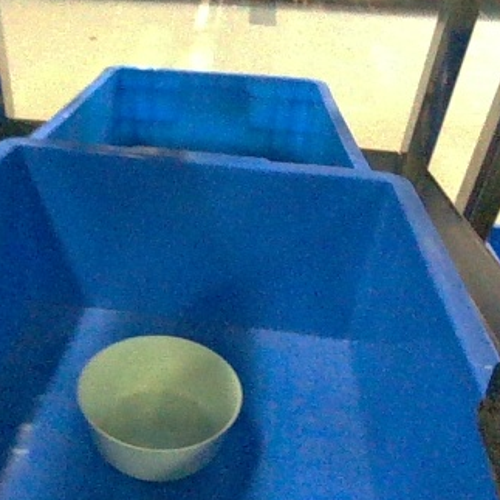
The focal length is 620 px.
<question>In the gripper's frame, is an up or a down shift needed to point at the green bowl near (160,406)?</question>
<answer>Down</answer>
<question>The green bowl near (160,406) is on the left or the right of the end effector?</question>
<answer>Left</answer>
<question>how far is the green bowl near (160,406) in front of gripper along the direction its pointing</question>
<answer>Around 285 mm</answer>
